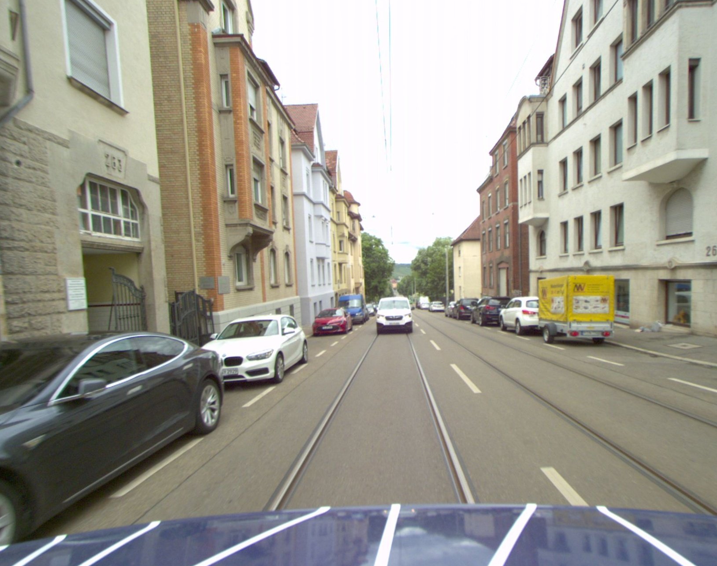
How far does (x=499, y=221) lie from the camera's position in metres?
33.2

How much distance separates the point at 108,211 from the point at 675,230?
1613 centimetres

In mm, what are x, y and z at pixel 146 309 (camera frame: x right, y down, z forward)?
(-5227, 695, 10555)

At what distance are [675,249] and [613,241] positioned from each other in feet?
12.7

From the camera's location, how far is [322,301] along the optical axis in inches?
1300

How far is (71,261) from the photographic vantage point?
8.13m

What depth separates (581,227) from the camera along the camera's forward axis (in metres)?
19.0

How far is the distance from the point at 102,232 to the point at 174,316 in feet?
9.51

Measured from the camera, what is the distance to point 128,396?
4.00m

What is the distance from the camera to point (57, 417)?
10.6 feet

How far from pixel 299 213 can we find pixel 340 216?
52.5 ft

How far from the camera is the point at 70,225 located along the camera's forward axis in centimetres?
817

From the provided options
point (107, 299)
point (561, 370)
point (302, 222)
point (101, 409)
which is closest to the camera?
point (101, 409)

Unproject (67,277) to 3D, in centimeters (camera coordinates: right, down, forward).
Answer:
(-535, -7, 802)

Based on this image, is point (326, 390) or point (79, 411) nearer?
point (79, 411)

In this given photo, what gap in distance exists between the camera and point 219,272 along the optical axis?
14.4 m

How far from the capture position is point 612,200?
51.3 feet

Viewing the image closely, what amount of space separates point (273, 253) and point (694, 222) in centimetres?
1755

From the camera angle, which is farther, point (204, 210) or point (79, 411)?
point (204, 210)

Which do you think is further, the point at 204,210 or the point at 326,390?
the point at 204,210

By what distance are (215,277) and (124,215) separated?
14.0ft

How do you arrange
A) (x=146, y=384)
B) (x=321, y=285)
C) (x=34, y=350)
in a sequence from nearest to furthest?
(x=146, y=384)
(x=34, y=350)
(x=321, y=285)

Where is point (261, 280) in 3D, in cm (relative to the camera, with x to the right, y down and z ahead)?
(-429, -9, 1875)
